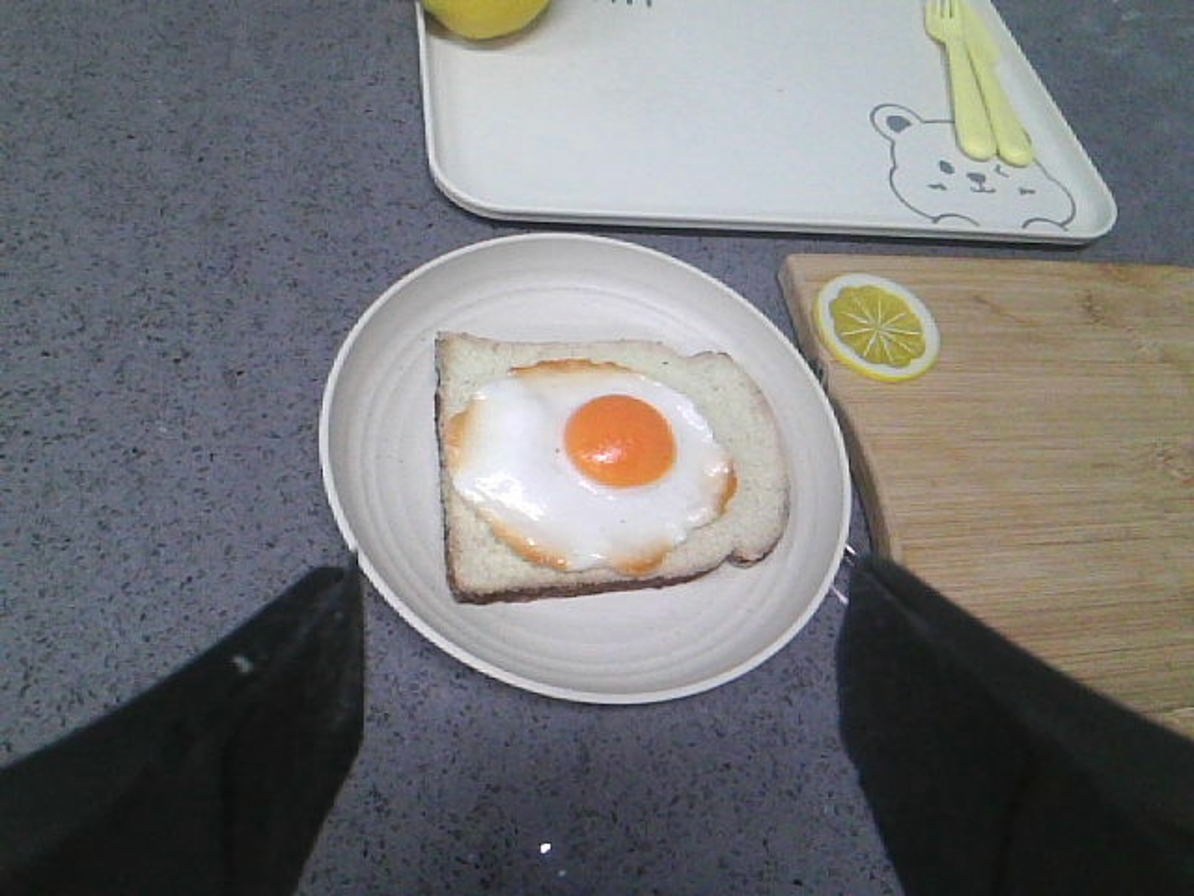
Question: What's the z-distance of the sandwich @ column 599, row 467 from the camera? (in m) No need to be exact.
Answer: 0.33 metres

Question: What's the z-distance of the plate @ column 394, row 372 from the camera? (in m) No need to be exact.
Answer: 0.35 metres

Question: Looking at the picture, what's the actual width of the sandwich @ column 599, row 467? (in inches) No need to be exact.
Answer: 5 inches

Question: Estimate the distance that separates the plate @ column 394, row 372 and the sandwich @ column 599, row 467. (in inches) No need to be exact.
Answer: 4 inches

